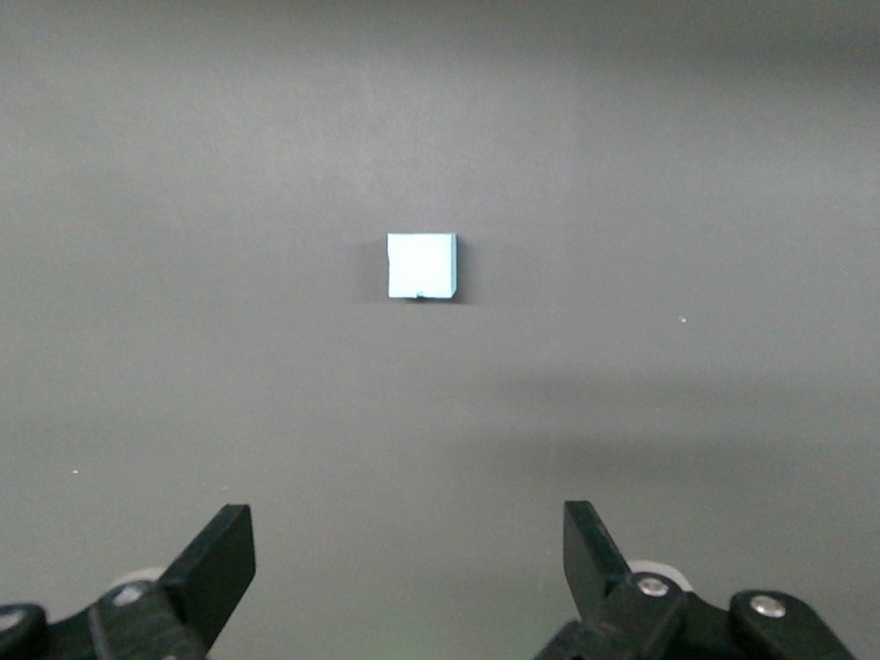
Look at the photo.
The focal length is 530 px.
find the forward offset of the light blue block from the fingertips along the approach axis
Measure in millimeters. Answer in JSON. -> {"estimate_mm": 363}
